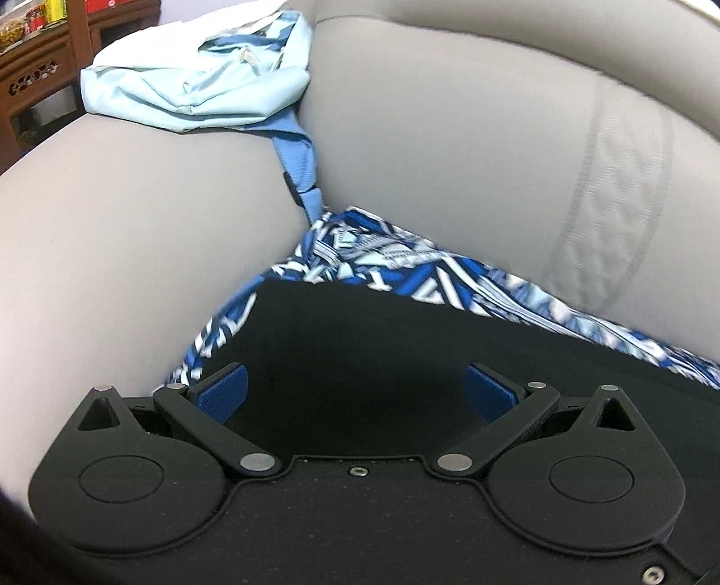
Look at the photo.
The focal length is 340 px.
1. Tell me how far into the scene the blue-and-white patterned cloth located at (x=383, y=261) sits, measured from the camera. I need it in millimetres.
Roughly 329 millimetres.
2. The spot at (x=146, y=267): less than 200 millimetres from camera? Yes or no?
No.
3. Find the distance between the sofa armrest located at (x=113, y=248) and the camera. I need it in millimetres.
Approximately 222 millimetres.
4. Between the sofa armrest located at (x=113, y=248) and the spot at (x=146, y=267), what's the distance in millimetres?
approx 35 millimetres
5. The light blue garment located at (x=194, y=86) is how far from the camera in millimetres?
276 millimetres.
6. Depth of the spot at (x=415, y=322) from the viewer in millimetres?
261 millimetres from the camera.
